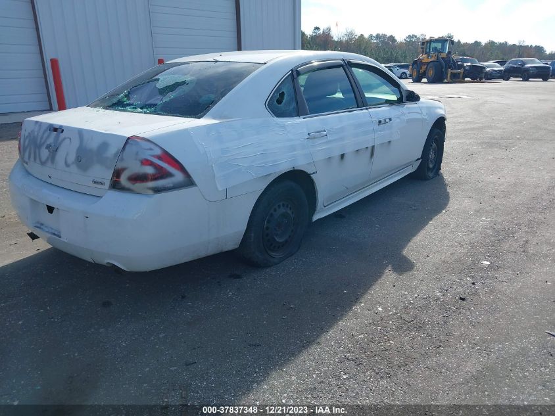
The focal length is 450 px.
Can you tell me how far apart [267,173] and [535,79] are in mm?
40384

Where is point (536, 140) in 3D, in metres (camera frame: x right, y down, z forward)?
(4.97, -1.29, 8.57)

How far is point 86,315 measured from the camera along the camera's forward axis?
293 centimetres

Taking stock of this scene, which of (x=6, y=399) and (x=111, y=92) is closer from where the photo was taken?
(x=6, y=399)

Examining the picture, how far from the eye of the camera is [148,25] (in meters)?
11.5

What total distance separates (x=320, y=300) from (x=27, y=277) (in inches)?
87.4

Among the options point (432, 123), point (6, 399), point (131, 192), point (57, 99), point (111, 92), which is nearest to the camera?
point (6, 399)

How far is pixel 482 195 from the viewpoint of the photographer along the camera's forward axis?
17.5 ft

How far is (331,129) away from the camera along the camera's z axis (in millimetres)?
3797

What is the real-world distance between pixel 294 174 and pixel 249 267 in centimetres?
83

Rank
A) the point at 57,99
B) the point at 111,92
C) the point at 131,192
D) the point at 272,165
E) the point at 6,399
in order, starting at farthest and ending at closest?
the point at 57,99, the point at 111,92, the point at 272,165, the point at 131,192, the point at 6,399

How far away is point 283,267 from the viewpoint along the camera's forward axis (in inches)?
140

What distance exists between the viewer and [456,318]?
2878mm

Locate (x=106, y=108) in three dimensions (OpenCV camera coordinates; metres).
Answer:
(-1.36, -0.79, 3.56)

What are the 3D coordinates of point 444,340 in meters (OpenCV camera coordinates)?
(0.99, 0.79, 2.66)

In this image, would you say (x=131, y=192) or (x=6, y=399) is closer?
(x=6, y=399)

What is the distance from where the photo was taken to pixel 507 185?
18.7ft

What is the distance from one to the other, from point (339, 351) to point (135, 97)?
2.54 m

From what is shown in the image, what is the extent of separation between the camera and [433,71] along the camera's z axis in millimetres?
27992

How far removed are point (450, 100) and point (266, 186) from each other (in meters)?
15.3

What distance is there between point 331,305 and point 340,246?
103 centimetres

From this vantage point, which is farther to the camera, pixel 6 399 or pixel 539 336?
pixel 539 336

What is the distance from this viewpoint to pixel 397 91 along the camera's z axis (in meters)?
4.96
